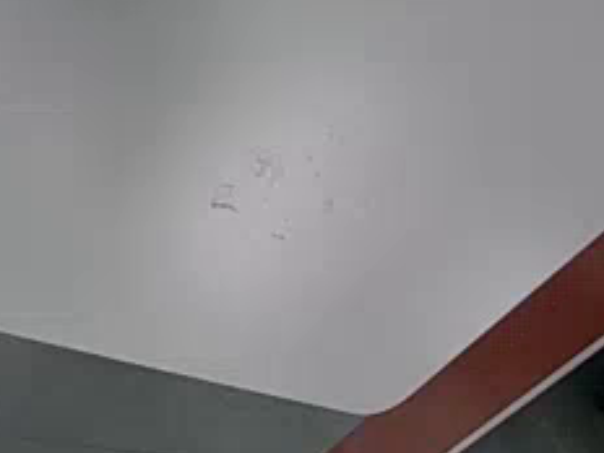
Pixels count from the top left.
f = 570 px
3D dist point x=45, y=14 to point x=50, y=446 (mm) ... 1840
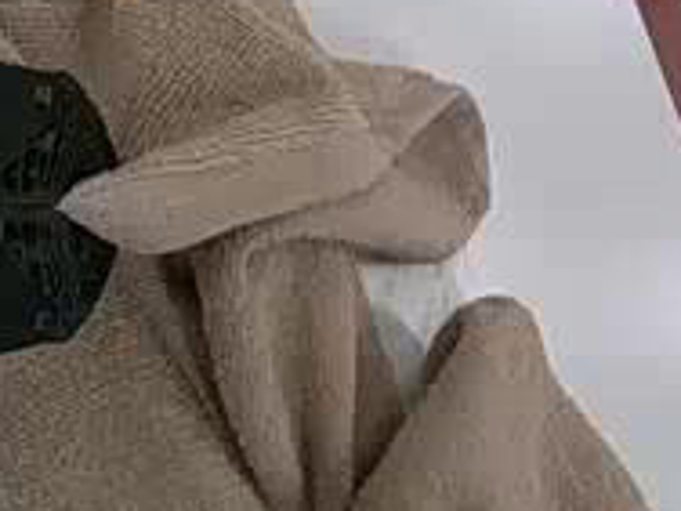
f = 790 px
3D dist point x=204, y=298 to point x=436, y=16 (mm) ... 199
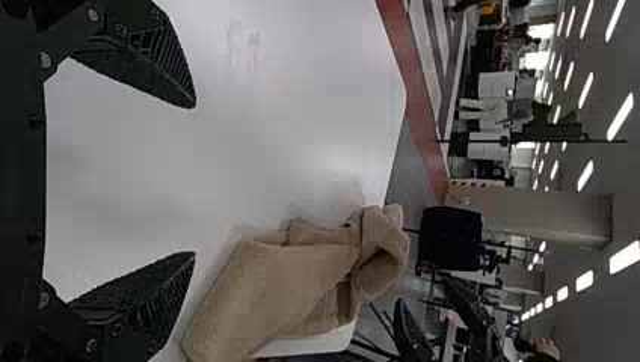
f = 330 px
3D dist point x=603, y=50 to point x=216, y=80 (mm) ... 8397
